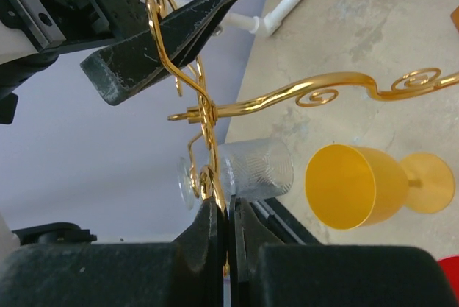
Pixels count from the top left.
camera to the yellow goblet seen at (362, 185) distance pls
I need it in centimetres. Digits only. 34.1
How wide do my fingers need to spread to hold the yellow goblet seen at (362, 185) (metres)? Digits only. 0.067
